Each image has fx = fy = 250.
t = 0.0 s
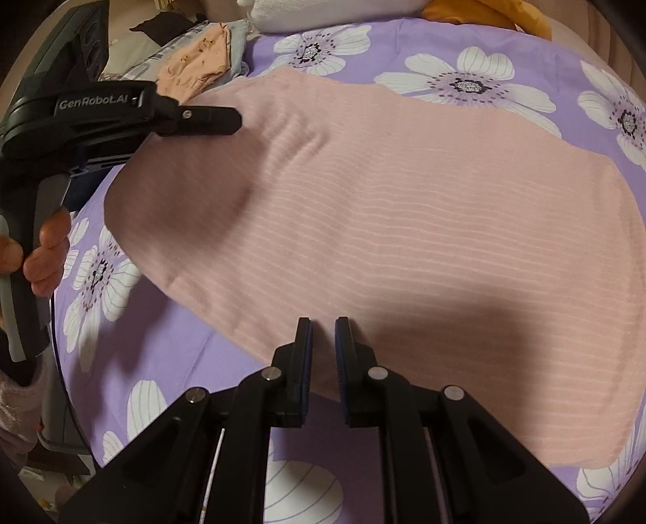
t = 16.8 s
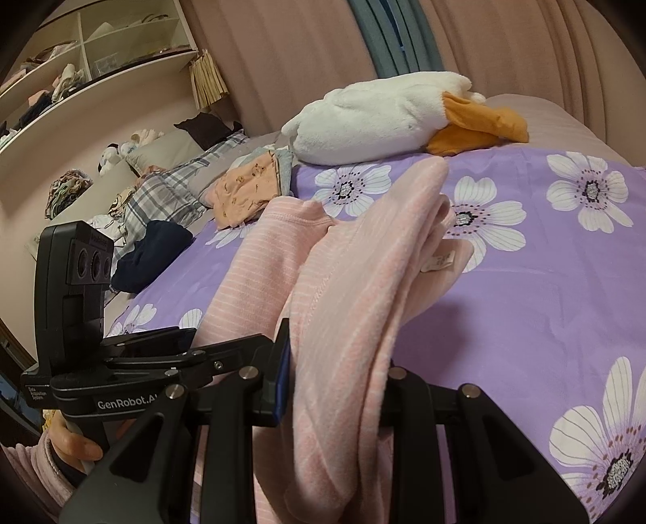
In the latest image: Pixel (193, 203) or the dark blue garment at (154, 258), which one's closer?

the dark blue garment at (154, 258)

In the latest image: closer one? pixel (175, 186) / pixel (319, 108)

pixel (319, 108)

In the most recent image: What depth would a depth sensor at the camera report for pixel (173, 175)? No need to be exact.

102 centimetres

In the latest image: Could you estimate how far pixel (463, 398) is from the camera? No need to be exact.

6 centimetres

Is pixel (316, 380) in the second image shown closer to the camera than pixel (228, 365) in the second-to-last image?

yes

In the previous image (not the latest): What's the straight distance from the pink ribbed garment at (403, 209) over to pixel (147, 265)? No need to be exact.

16 centimetres

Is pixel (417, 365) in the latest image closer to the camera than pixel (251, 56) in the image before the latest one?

yes

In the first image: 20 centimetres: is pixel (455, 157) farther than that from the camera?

no

